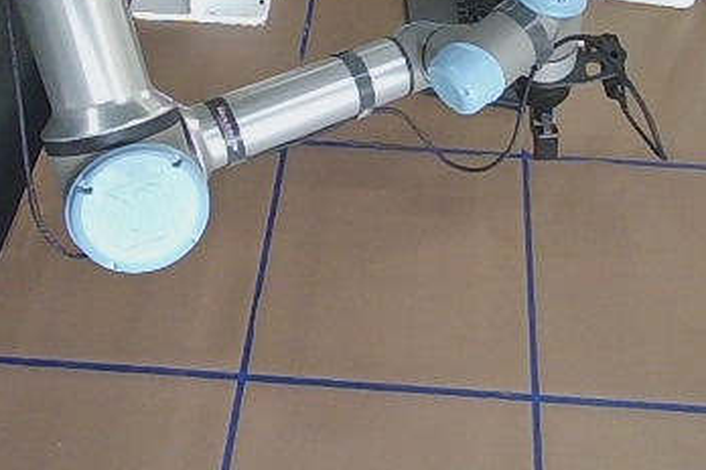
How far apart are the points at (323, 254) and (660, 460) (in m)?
0.536
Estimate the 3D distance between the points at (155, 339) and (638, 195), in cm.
76.6
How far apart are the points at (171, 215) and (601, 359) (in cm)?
66.5
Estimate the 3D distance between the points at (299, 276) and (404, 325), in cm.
17.4
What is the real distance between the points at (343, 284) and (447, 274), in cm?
15.4
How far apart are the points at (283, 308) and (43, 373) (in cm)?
33.5
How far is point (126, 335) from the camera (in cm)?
106.0
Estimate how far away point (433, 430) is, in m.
0.982
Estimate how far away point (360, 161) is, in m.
1.232
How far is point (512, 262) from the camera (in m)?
1.123
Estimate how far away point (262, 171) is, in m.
1.220
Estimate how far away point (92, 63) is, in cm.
62.8
